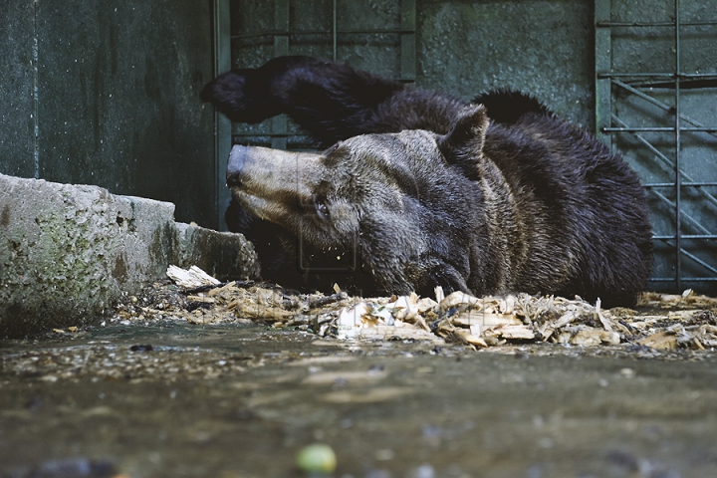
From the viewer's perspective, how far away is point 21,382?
1483 millimetres

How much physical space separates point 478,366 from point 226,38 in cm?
558

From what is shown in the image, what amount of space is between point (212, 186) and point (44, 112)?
10.8 feet

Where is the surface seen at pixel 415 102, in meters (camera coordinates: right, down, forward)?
(0.41, -0.99, 4.85)

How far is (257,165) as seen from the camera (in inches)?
143

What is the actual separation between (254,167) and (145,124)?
1.55m

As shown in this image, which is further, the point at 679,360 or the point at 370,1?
the point at 370,1

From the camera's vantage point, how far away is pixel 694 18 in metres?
6.51

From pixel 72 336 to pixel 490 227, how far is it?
2385 mm

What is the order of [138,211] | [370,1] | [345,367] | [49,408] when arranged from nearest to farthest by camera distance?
[49,408], [345,367], [138,211], [370,1]

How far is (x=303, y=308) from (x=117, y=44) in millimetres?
2171

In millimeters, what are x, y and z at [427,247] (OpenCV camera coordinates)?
(370, 45, 3604)

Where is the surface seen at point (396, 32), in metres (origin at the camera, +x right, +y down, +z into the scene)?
(0.37, -1.98, 6.45)

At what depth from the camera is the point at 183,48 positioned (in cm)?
568

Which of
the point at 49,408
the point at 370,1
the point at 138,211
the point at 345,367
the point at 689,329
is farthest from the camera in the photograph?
the point at 370,1

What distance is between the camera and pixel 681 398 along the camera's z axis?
52.5 inches

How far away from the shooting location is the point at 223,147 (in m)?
6.55

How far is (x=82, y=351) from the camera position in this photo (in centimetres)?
198

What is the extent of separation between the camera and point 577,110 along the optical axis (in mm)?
6602

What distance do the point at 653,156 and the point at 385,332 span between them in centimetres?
513

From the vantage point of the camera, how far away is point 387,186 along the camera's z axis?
3693 mm

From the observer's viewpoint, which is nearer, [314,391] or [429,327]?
[314,391]

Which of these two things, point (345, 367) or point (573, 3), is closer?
point (345, 367)
